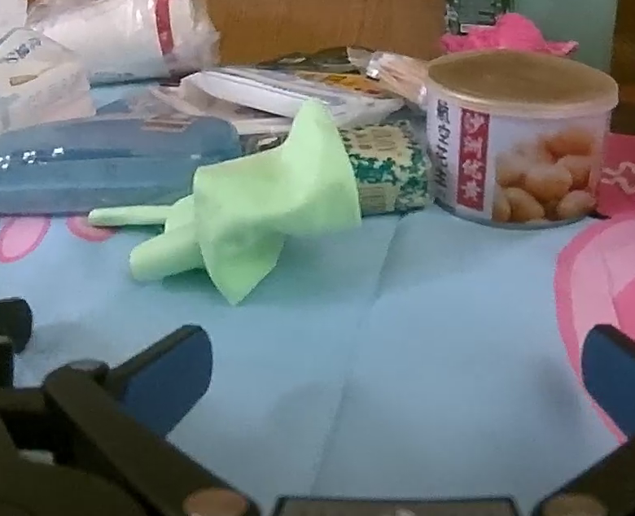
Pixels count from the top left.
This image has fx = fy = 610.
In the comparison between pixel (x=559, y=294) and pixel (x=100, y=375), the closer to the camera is pixel (x=100, y=375).
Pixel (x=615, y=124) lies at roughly 32.0 cm from the camera.
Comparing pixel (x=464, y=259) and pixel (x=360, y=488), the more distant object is pixel (x=464, y=259).
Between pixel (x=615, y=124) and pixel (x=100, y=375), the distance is 32.4 cm.
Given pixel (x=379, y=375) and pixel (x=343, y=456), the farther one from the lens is pixel (x=379, y=375).
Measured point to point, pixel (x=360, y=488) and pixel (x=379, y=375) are 4.0 cm apart.
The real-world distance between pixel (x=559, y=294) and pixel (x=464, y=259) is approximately 4.0 cm.
